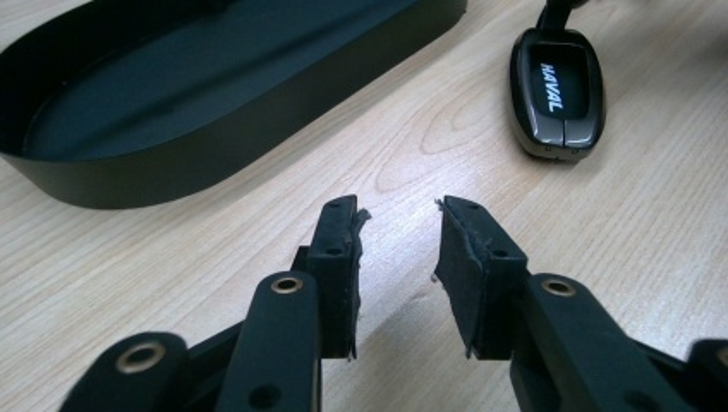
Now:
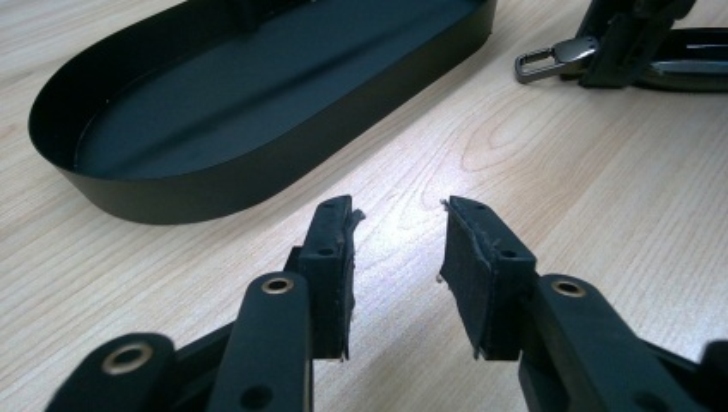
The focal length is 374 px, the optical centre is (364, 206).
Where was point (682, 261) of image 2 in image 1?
[641, 247]
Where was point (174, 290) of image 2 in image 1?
[113, 277]
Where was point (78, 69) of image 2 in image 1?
[27, 48]
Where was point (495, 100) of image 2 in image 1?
[462, 81]
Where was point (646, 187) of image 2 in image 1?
[611, 170]
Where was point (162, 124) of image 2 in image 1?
[118, 107]
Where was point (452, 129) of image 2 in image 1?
[415, 111]
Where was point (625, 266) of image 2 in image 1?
[581, 252]
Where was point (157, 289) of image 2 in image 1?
[95, 275]
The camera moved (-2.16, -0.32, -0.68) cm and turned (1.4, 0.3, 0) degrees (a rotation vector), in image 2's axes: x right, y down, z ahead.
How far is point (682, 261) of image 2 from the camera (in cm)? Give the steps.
Same point in image 1: (641, 247)
Lens distortion: small
With the camera's turn undone = (641, 247) rotated by (-1.4, -0.3, 0) degrees = (639, 256)
Shift in x = 639 - 682 = -43 px
Pixels from centre = 639 - 364 = 275 px
Depth = (focal length × move right - pixels from centre × move ahead) / shift = (374 × (-2.16) - 275 × (-0.68)) / (-43) = (-807.84 - (-187)) / (-43) = -620.84 / (-43) = 14.4 cm
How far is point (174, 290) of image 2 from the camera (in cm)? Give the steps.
Same point in image 1: (113, 277)
Lens distortion: small
With the camera's turn undone = (113, 277) rotated by (-1.4, -0.3, 0) degrees = (109, 287)
Shift in x = 109 - 174 = -65 px
Pixels from centre = 109 - 364 = -255 px
Depth = (focal length × move right - pixels from centre × move ahead) / shift = (374 × (-2.16) - (-255) × (-0.68)) / (-65) = (-807.84 - 173.4) / (-65) = -981.24 / (-65) = 15.1 cm
